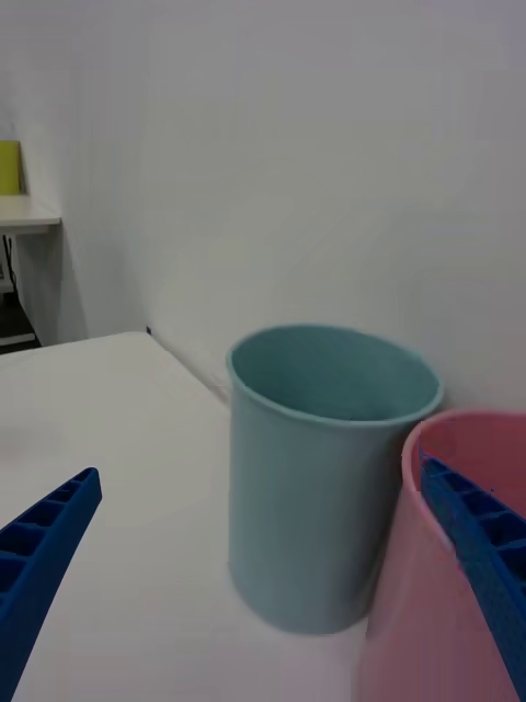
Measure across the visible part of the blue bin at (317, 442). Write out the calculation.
Actual span ≈ 26.0 cm
Edges: (252, 607), (351, 330)
Span in pixels = √((351 − 252)² + (607 − 330)²) = 294 px
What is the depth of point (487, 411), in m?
0.276
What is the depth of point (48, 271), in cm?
177.1
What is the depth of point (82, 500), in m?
0.127
